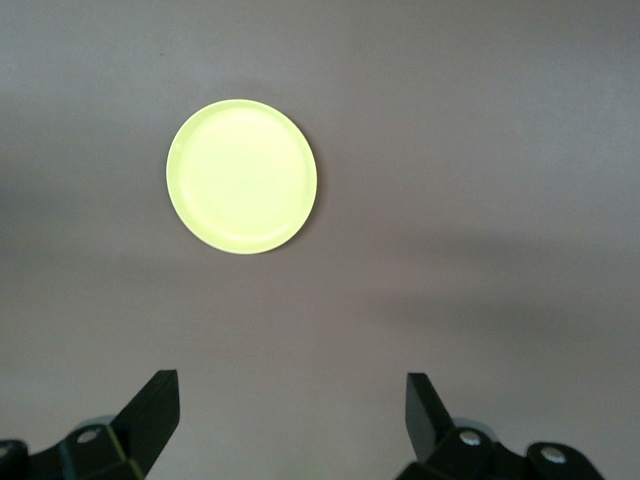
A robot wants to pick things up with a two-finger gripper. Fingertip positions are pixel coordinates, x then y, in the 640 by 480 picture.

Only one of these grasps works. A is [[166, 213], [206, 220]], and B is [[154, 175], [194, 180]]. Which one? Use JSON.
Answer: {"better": "B", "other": "slips"}

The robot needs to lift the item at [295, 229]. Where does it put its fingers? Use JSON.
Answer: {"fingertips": [[260, 232], [268, 257]]}

